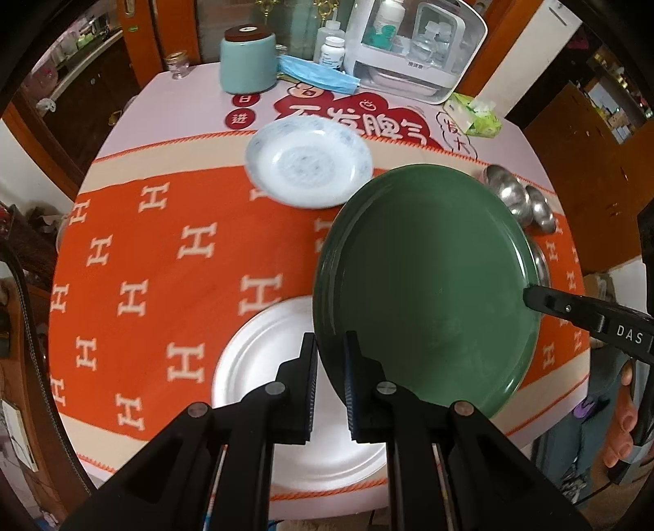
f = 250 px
* **point 167,368 depth value:** 9.3in
* **closer one (point 317,203, point 277,413):** point 277,413
* **range offset point 193,228 behind point 230,373:** 2.1in
* **point 269,270 distance from viewpoint:** 11.4in
* **Euclidean point 193,228–point 167,368:** 7.0in
* **point 308,291–point 277,413 distance:** 8.8in
* **spatial distance point 317,203 to point 230,373:** 8.9in
